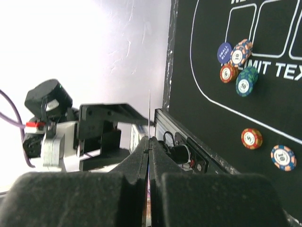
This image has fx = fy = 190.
Give me the depth of the spot at (7, 50).
a) 32.3 centimetres
b) 60.2 centimetres
-> b)
Identify whichever of the blue disc at (224, 53) and the spot at (242, 50) lies farther from the camera.
a) the blue disc at (224, 53)
b) the spot at (242, 50)
-> a)
I need the actual distance from the spot at (188, 63) to the spot at (18, 46), not the on-screen one.
a) 119.5 centimetres
b) 56.6 centimetres
c) 26.8 centimetres
-> b)
In the actual world, the blue disc at (224, 53) is how far from the spot at (133, 174)?
a) 73.3 centimetres
b) 207.9 centimetres
c) 43.5 centimetres
d) 123.4 centimetres
-> c)
Is the spot at (125, 129) more in the foreground than the spot at (48, 26)?
a) Yes
b) No
-> b)
Verify: the spot at (18, 46) has smaller depth from the camera than the spot at (133, 174).
a) Yes
b) No
-> b)
More than 28 centimetres between the camera and the spot at (188, 63)?
a) No
b) Yes
-> b)
